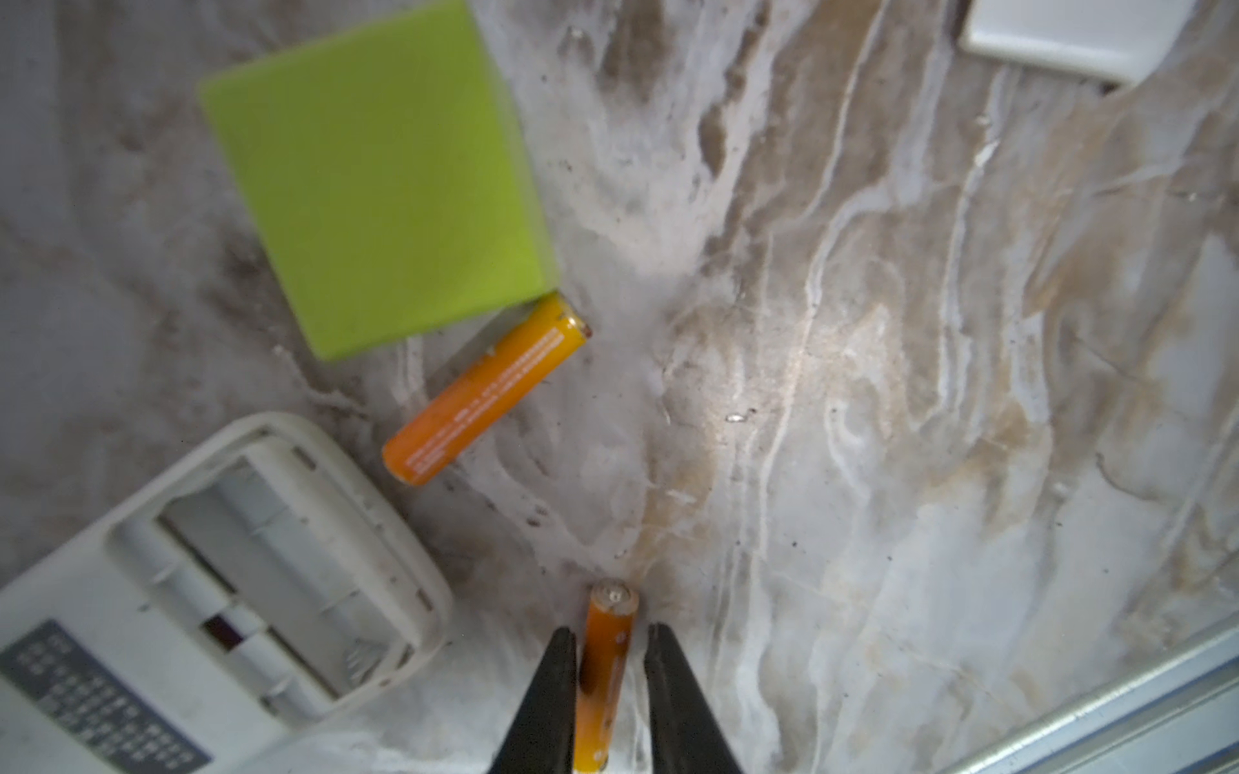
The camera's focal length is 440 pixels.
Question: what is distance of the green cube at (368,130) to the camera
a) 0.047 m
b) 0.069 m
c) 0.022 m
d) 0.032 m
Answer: a

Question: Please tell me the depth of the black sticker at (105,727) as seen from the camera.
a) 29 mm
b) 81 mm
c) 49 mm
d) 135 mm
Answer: b

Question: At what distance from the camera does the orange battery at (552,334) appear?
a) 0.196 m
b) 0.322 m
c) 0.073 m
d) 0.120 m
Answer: c

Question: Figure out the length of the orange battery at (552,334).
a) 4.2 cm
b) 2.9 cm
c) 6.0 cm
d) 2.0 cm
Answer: a

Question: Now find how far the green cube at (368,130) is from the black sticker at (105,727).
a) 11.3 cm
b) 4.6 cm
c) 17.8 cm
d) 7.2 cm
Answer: a

